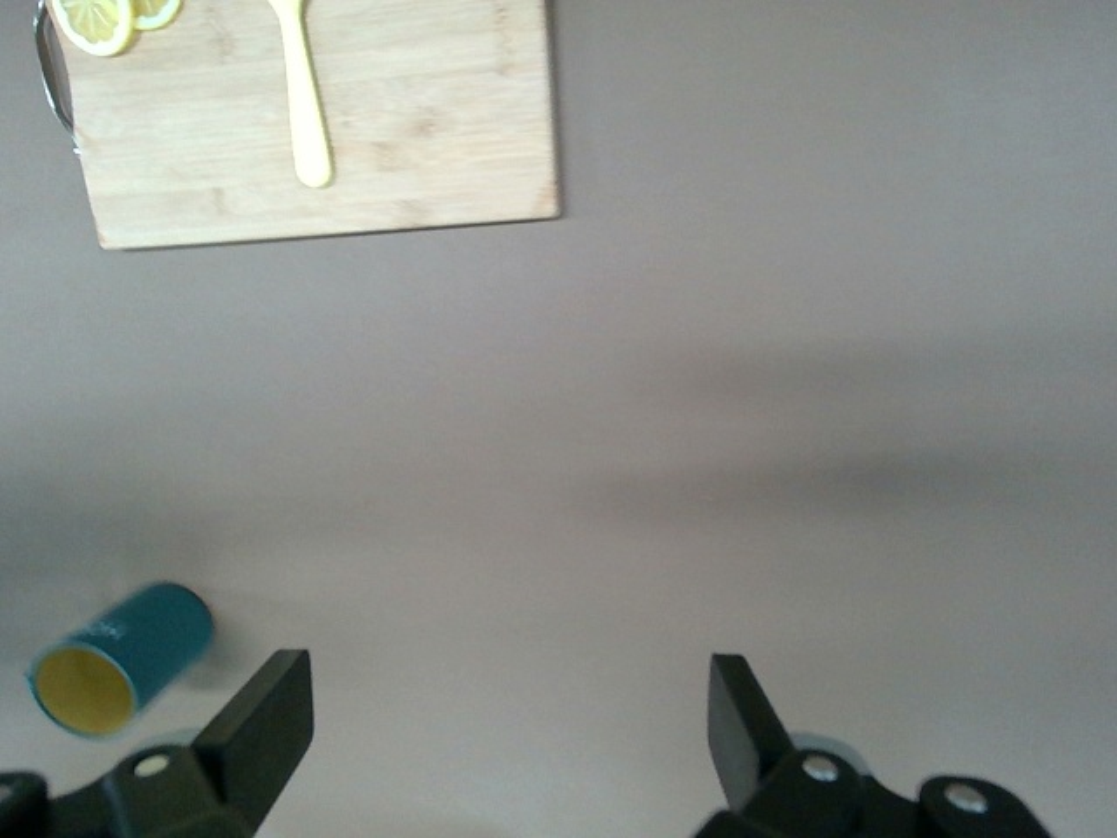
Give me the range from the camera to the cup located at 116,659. Roughly 47.5 cm.
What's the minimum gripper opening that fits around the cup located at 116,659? Roughly 7.4 cm.
